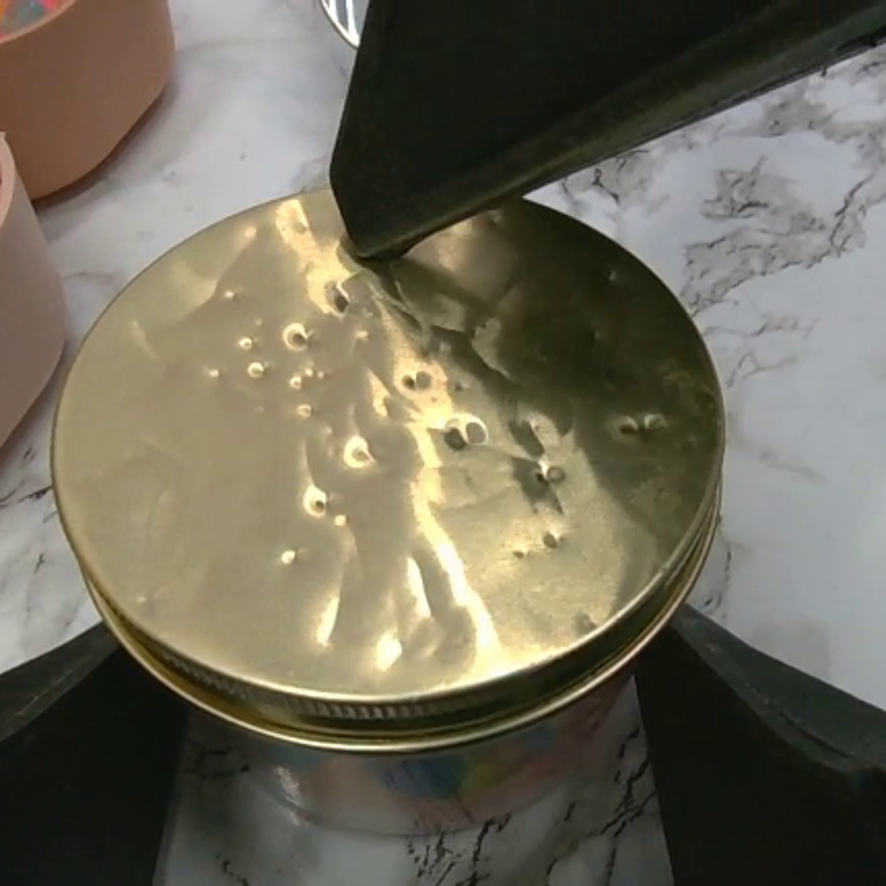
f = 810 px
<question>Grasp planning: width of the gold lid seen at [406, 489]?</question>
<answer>It's about 7.7 centimetres across.</answer>
